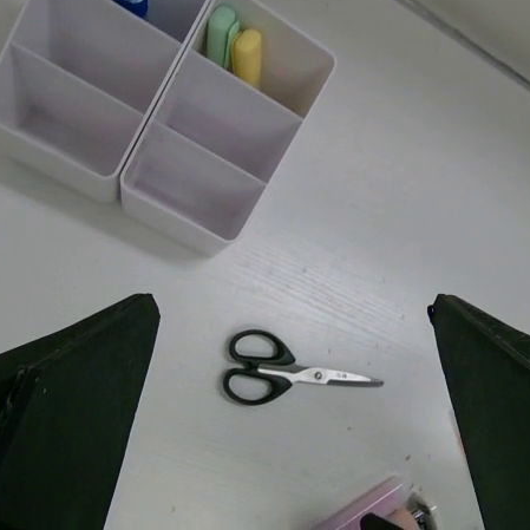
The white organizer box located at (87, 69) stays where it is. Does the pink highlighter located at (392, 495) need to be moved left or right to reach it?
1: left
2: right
1: left

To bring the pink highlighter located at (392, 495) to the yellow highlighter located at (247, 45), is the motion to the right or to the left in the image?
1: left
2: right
1: left

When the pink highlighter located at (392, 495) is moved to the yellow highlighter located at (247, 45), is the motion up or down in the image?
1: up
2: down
1: up

